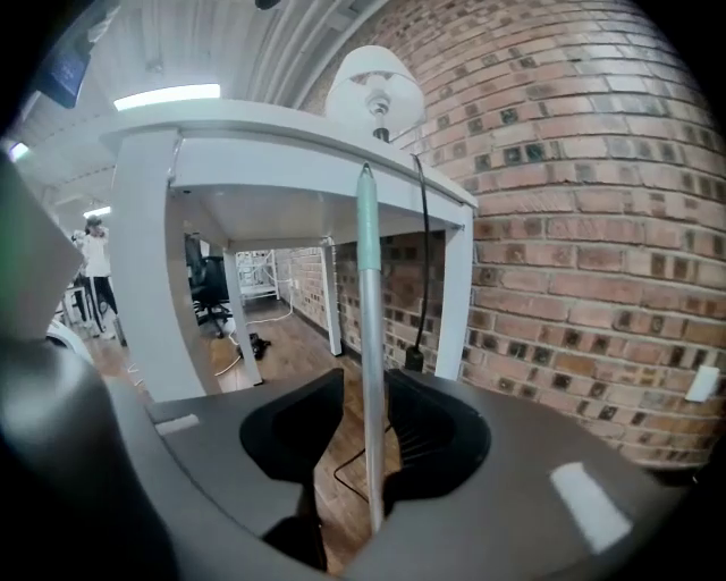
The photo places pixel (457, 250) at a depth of 36 centimetres.
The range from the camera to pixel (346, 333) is 103 centimetres.
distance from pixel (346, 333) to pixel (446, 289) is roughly 76 centimetres
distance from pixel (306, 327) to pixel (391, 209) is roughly 154 centimetres
